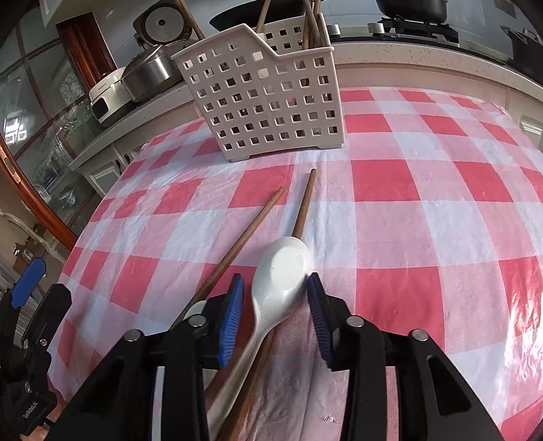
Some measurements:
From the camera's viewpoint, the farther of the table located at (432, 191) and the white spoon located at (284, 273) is the table.
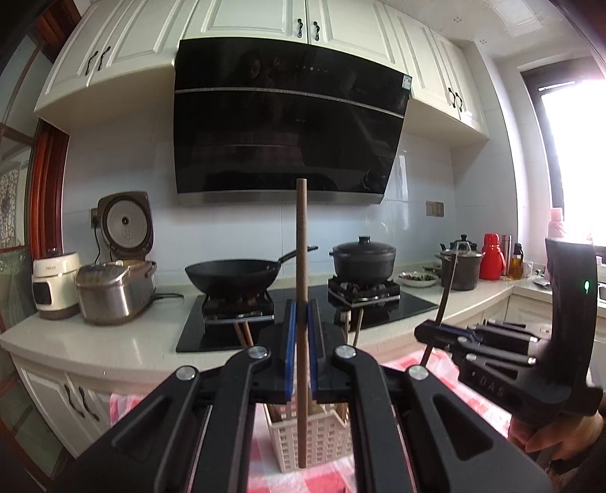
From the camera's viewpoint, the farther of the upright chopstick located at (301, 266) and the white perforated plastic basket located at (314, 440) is the white perforated plastic basket.
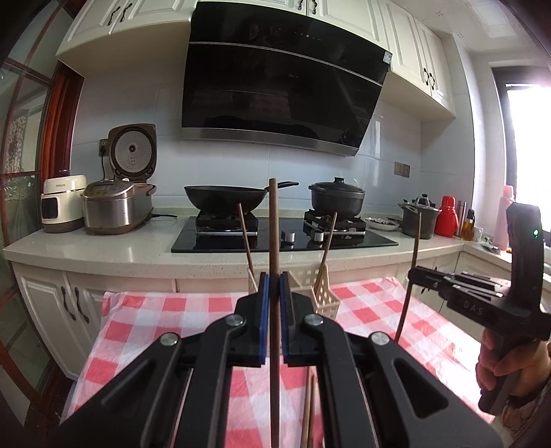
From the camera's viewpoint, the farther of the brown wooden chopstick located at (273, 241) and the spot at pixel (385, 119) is the spot at pixel (385, 119).
